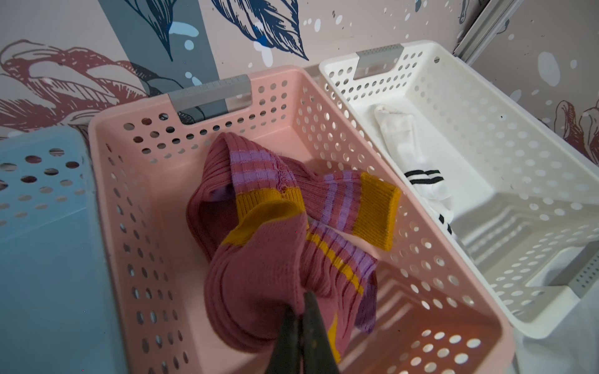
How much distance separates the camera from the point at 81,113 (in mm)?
231

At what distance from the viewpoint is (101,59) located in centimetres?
21.1

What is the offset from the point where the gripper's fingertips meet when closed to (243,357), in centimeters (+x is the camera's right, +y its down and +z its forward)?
(-4.6, 8.7, 8.0)

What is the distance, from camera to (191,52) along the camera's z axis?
24.8 centimetres

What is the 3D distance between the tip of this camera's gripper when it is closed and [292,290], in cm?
1.8

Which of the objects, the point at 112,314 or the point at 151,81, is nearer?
the point at 112,314

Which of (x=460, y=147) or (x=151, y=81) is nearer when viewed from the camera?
(x=151, y=81)

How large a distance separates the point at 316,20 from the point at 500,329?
36.4 centimetres

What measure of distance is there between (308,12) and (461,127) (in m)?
0.272

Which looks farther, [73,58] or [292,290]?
[73,58]

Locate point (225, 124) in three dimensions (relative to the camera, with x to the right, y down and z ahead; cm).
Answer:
(-8.6, -6.4, 24.8)

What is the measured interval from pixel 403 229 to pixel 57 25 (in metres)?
0.348

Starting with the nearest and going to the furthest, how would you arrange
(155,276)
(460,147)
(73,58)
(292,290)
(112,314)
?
(292,290) → (112,314) → (155,276) → (73,58) → (460,147)

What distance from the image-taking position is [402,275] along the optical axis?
0.683ft

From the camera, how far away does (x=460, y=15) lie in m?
0.453

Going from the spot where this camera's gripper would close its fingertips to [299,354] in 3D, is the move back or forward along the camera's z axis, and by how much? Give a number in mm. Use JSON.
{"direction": "back", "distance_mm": 30}

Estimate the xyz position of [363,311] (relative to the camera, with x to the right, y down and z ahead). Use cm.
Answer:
(5.8, 10.8, 18.7)

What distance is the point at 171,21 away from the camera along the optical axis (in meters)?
0.218

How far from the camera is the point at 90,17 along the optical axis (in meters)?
0.187

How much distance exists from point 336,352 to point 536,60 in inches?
24.86

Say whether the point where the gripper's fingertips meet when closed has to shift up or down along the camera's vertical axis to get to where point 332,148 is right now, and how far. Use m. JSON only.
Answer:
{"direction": "up", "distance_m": 0.087}

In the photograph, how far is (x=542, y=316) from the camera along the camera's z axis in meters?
0.144

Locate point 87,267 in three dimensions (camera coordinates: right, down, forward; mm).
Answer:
(-194, 73, 193)

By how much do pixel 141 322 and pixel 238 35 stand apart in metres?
0.285

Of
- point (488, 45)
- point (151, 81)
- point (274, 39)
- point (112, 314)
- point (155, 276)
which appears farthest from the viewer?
point (488, 45)

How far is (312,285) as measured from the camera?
6.33 inches

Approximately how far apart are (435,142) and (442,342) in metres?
0.263
